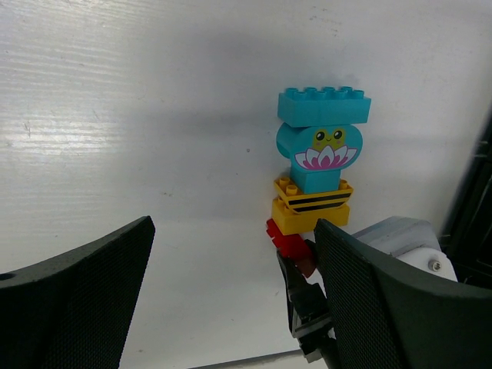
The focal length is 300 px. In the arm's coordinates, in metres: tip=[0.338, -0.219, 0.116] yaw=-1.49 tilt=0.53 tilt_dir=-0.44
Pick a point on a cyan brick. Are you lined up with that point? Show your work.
Cyan brick: at (323, 106)
Going straight down, the gripper lands at: (202, 155)
Error right in the image ≈ 0.083 m
Error up in the image ≈ 0.041 m
Image right, in the arm's axes = (cos(yaw), sin(yaw)) = (cos(-1.49), sin(-1.49)) = (0.081, -0.997)
Image up, in the arm's axes = (-sin(yaw), cos(yaw)) = (0.997, 0.081)
Move = error right × image right + error up × image up = 0.083 × (0.081, -0.997) + 0.041 × (0.997, 0.081) = (0.048, -0.079) m
Goal = tip + move = (0.338, -0.219) + (0.048, -0.079) = (0.386, -0.298) m
Distance to move = √(0.048² + (-0.079)²) = 0.092 m
Lined up (within 0.02 m)? 0.092 ≥ 0.02, so no
